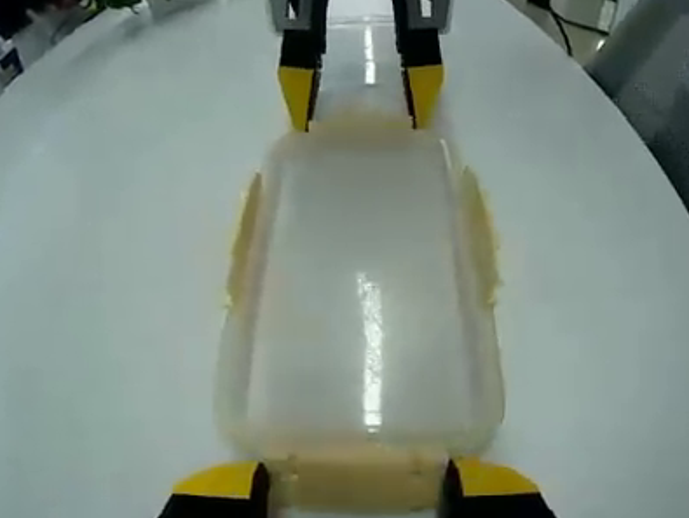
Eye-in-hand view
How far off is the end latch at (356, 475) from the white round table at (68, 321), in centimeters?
Best guess: 18.0cm.
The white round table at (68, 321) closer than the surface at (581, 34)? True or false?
true
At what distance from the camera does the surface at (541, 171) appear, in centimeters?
Approximately 19.9cm.
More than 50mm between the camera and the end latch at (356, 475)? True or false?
true
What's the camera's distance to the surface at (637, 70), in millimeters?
Its depth is about 244mm.
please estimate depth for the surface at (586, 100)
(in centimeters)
It's about 25.3cm away.
